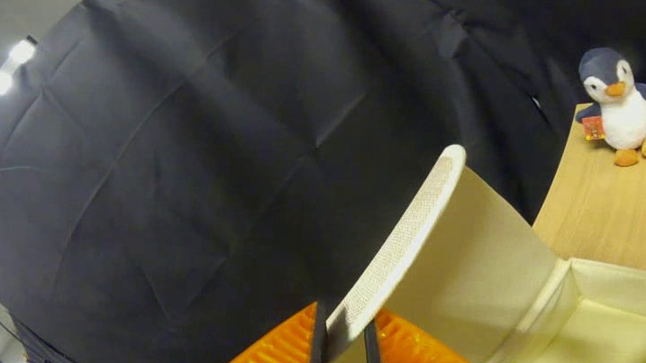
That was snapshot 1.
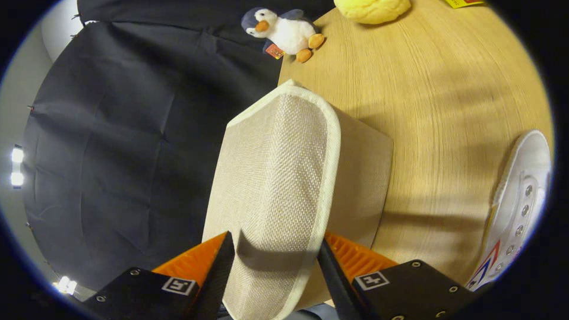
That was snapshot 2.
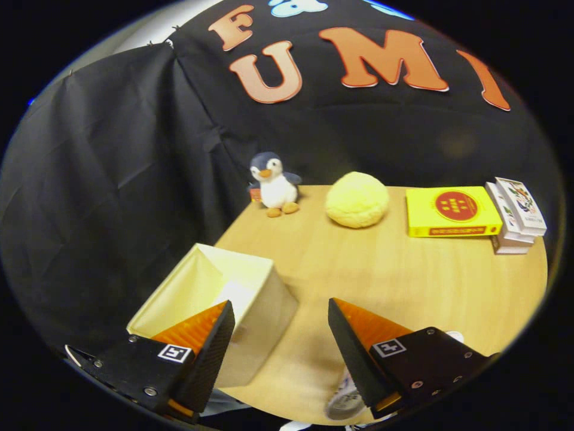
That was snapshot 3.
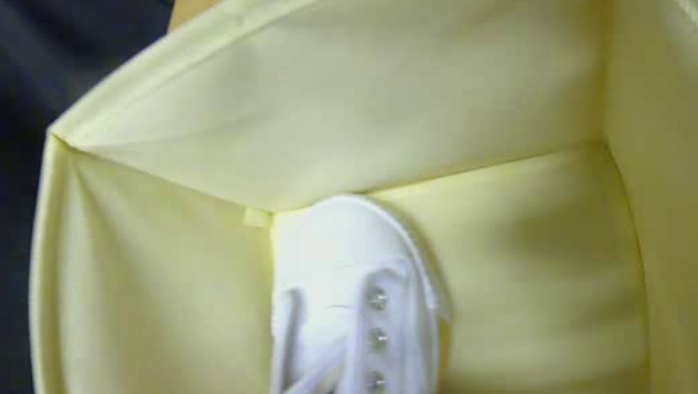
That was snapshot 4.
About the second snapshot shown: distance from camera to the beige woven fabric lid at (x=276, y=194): 120 millimeters
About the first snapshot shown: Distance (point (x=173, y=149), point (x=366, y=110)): 471 millimeters
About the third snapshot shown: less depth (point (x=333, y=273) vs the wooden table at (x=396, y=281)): the wooden table at (x=396, y=281)
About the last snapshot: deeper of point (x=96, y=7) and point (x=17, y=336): point (x=96, y=7)
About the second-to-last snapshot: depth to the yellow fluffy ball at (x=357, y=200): 441 millimeters
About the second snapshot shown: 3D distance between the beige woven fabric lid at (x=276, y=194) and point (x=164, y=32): 991 millimeters
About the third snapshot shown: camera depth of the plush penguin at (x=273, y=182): 595 millimeters
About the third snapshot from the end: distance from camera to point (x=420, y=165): 205 millimeters
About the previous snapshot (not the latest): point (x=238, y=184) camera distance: 1000 millimeters
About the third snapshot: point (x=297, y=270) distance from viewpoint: 440 millimeters
